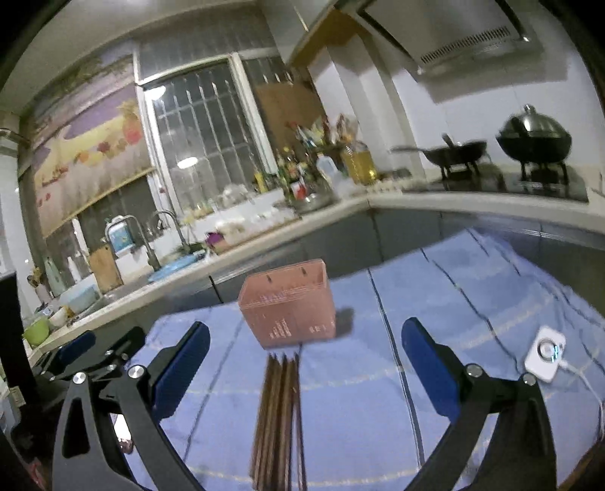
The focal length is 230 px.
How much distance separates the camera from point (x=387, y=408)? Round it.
It's 24 centimeters away.
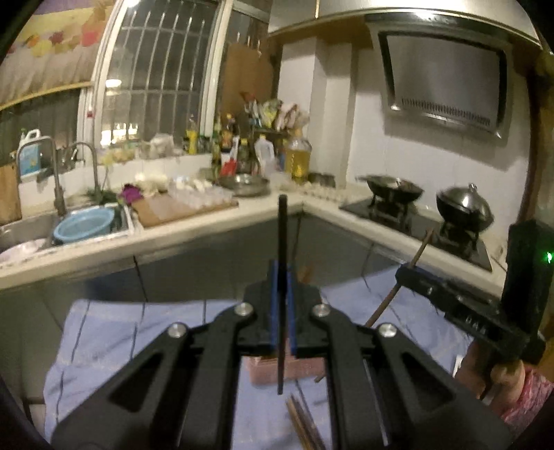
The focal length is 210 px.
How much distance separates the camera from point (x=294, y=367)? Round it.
It's 29 centimeters away.
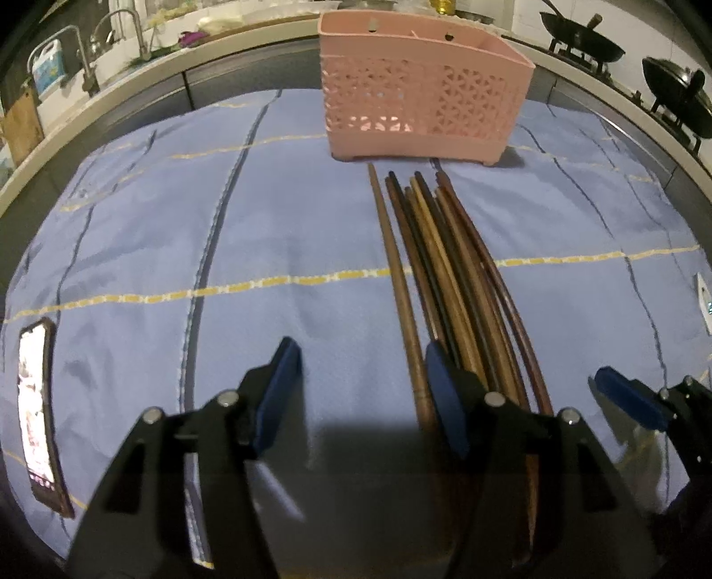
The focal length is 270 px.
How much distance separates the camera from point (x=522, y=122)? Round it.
It's 29 centimeters away.
